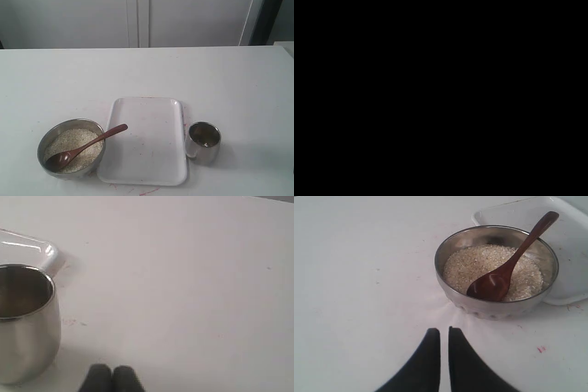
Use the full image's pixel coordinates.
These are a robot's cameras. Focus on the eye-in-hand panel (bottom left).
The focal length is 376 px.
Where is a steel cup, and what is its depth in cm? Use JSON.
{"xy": [11, 323], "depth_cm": 27.5}
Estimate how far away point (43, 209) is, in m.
0.574
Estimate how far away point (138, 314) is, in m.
0.387
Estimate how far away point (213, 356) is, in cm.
34.6
